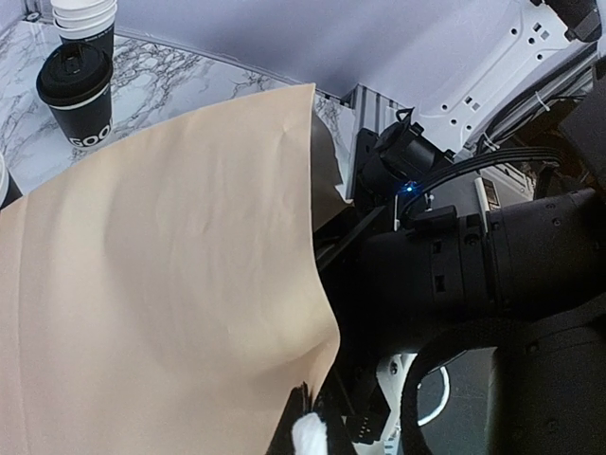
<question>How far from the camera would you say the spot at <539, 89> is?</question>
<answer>44.1 centimeters</answer>
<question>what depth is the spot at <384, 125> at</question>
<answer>54.2 centimeters</answer>
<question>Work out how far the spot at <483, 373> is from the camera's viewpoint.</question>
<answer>42.1 centimeters</answer>
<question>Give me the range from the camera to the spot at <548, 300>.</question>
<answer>8.1 centimeters</answer>
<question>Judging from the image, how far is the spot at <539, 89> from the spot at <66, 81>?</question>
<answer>70.4 centimeters</answer>
